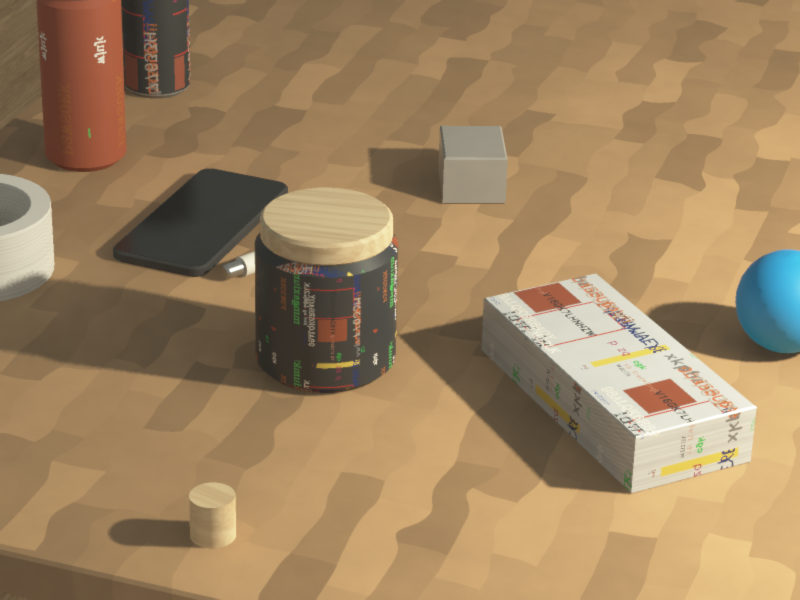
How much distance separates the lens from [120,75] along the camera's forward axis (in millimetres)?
1700

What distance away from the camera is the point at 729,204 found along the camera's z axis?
1.70 metres

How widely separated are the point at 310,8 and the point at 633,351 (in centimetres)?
70.1

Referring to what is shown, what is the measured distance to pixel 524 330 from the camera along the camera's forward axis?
4.728ft

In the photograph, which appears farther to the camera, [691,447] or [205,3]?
[205,3]

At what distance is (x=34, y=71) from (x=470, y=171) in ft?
7.41

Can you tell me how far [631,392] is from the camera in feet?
4.52

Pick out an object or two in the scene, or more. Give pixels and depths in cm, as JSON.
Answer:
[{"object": "phone", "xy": [199, 222], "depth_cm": 163.2}, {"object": "jar", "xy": [326, 290], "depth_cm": 140.4}]

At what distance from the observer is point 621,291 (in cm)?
157.2

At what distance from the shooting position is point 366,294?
1415mm

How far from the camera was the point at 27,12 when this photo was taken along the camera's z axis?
4.05m

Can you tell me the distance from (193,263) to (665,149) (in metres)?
0.41

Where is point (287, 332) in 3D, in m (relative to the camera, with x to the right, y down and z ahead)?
(-0.069, 0.020, 1.425)

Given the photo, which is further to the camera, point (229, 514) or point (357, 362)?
point (357, 362)

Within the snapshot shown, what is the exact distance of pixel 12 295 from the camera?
1.54 metres

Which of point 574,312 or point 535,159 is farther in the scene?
point 535,159

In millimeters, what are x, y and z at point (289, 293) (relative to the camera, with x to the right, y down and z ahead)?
(-67, -4, 1411)

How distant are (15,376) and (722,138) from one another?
2.047 ft
